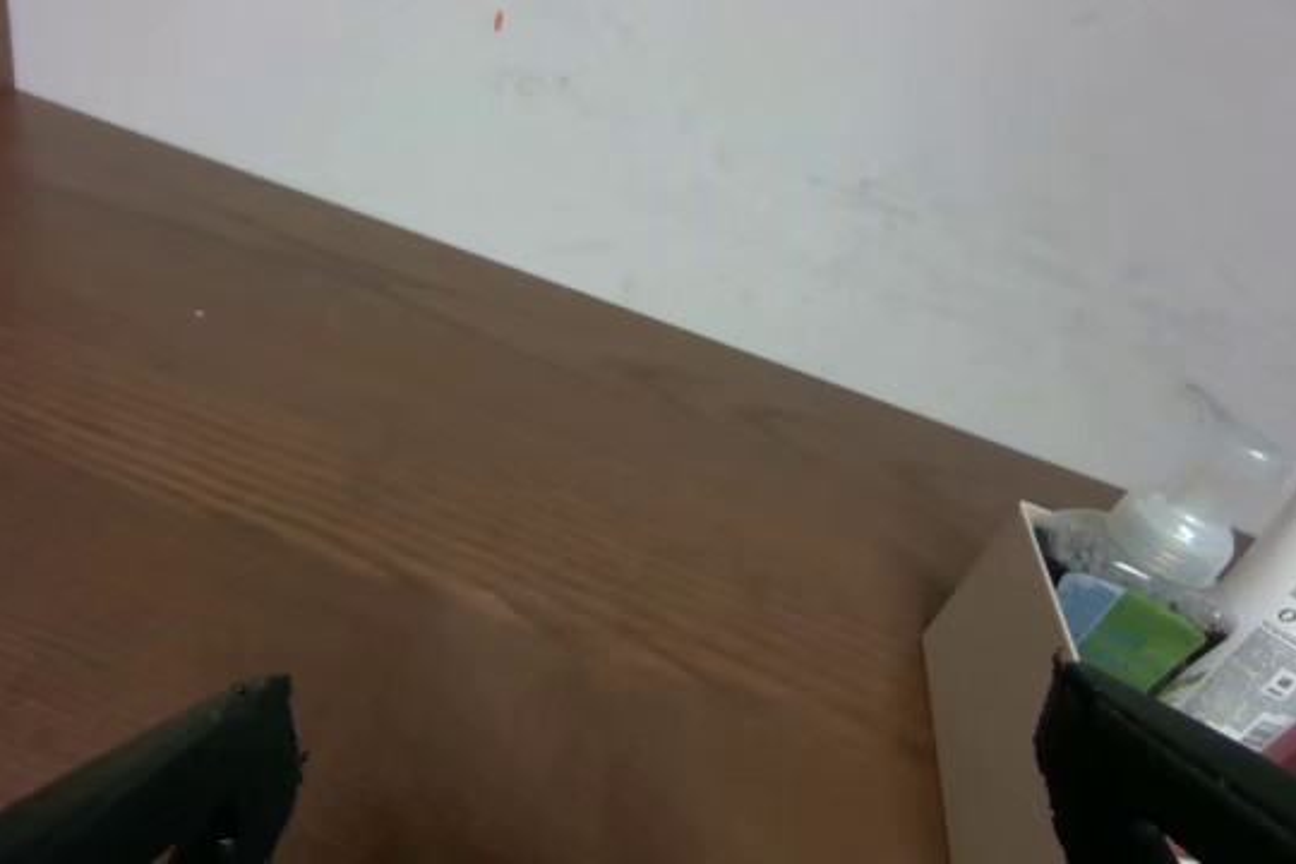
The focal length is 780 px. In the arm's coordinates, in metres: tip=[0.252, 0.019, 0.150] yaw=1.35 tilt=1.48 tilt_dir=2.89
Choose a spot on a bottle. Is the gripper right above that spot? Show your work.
Bottle: pixel (1141, 555)
Going straight down, the gripper lands: below the image
Gap right in the image ≈ 0.215 m
Gap up in the image ≈ 0.168 m
Image right, in the arm's axes = (cos(yaw), sin(yaw)) = (cos(1.35), sin(1.35)) = (0.219, 0.976)
Image up, in the arm's axes = (-sin(yaw), cos(yaw)) = (-0.976, 0.219)
Move = gap right · image right + gap up · image up = 0.215 · (0.219, 0.976) + 0.168 · (-0.976, 0.219) = (-0.117, 0.247) m
Goal = tip + move = (0.252, 0.019) + (-0.117, 0.247) = (0.135, 0.266) m
Distance to move = √((-0.117)² + 0.247²) = 0.273 m
Lined up (within 0.02 m)? 0.273 ≥ 0.02, so no
